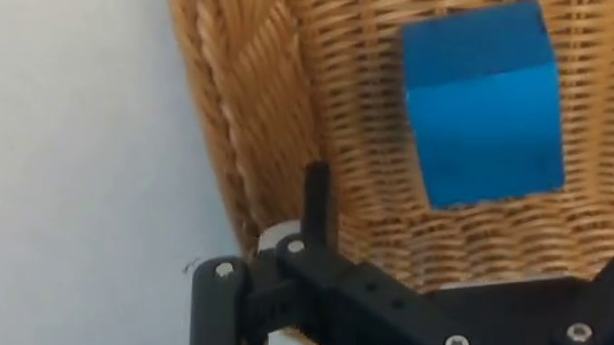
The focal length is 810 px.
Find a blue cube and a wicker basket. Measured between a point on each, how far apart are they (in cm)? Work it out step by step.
Blue cube: at (480, 66), depth ≈ 26.4 cm
Wicker basket: at (286, 22), depth ≈ 29.6 cm
Difference in the image plane ≈ 7.0 cm
Depth difference = 29.6 - 26.4 = 3.2 cm
Total distance = √(difference in the image plane² + depth difference²) = √(7.0² + 3.2²) = 7.7 cm
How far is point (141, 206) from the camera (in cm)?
37.8
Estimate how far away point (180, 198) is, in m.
0.375
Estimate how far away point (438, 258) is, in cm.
36.1
